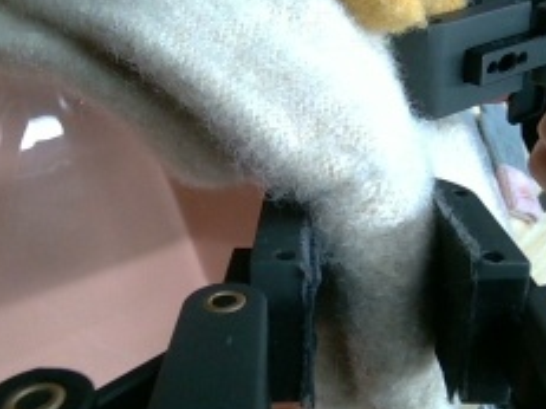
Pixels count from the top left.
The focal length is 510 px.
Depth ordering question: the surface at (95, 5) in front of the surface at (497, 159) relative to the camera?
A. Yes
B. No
A.
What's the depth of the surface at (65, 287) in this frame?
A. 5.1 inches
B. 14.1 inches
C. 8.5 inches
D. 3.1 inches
C.
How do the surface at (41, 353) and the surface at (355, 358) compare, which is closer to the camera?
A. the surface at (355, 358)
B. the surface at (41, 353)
A.
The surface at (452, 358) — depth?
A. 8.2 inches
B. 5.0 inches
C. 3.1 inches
C.
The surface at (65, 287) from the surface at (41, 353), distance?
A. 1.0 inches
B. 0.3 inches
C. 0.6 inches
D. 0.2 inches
A.
